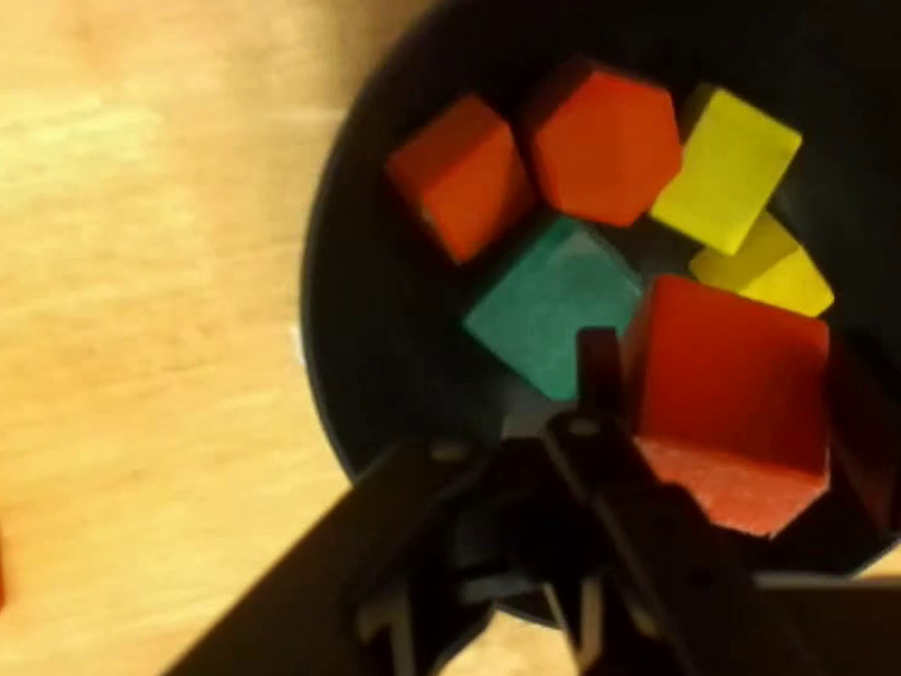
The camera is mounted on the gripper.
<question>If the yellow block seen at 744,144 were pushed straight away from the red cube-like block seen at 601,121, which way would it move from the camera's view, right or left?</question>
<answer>Right.</answer>
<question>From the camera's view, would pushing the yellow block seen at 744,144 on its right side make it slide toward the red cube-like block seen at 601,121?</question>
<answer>Yes.</answer>
